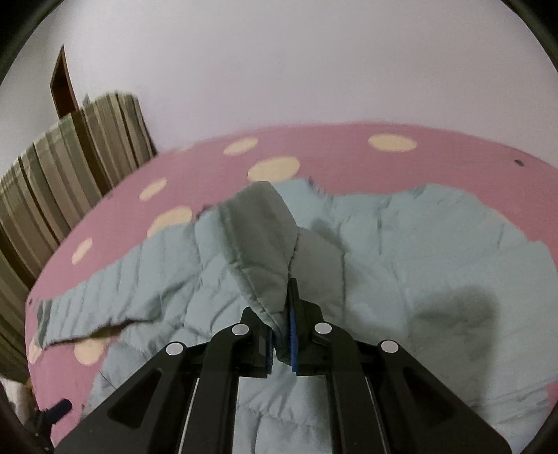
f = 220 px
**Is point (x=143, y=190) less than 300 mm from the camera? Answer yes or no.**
no

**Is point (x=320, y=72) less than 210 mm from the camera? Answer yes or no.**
no

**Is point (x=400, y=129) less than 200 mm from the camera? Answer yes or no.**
no

